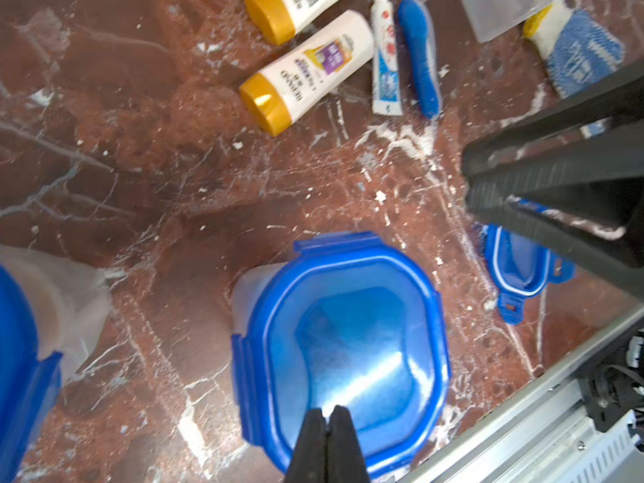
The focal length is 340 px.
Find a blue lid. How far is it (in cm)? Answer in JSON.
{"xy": [344, 340], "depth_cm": 12.5}
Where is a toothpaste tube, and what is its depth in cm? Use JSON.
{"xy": [381, 11], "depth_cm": 30.2}
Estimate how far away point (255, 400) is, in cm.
11.5
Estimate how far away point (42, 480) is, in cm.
20.6
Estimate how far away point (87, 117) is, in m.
0.228
